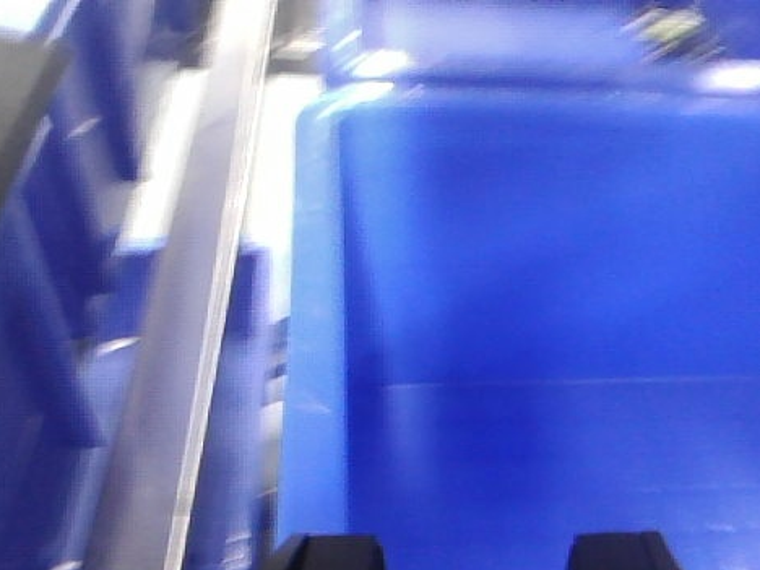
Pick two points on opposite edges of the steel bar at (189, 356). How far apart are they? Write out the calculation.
Actual span: about 4.1 cm
Opposite edges: (141, 347), (219, 363)
Span in pixels = sqrt((219 - 141)^2 + (363 - 347)^2) = 80 px
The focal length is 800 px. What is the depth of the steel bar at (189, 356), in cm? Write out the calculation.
Depth = focal length * actual span / span in pixels = 800 * 4.1 / 80 = 41.0 cm
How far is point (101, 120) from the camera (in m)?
0.438
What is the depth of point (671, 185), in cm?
36.0
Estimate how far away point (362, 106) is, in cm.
31.8
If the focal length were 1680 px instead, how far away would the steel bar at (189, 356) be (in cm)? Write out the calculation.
Depth = focal length * actual span / span in pixels = 1680 * 4.1 / 80 = 86.1 cm
